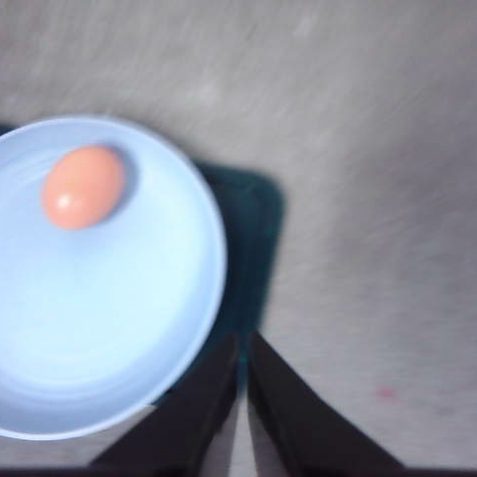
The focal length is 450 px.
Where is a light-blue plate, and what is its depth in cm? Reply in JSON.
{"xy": [55, 330], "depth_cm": 28.9}
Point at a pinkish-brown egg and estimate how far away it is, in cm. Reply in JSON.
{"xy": [83, 186], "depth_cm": 27.3}
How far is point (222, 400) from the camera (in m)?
0.085
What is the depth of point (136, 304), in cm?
29.3
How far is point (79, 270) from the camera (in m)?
0.298
